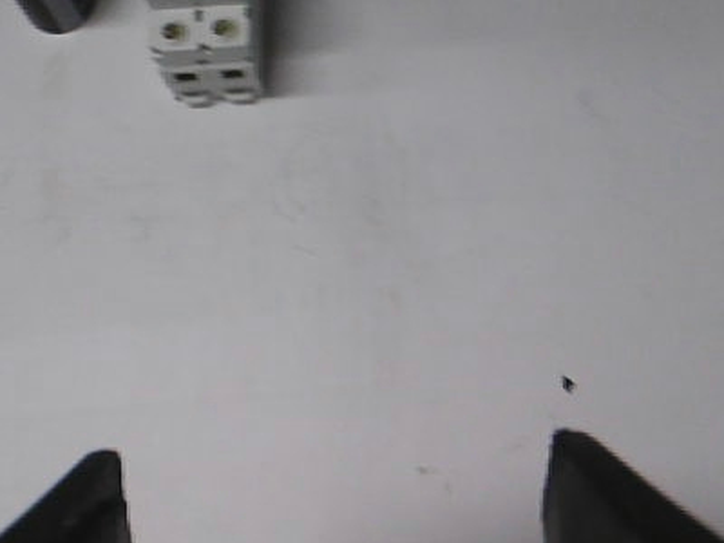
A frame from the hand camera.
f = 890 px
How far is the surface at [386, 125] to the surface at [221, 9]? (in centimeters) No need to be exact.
8 centimeters or so.
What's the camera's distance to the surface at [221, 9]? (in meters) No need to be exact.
Depth: 0.31 meters.
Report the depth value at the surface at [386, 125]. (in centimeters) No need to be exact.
35 centimeters or so.
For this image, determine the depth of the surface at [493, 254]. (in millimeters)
Close to 329 millimeters.
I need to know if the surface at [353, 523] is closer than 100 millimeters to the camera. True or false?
False.
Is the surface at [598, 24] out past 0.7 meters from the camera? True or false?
False.
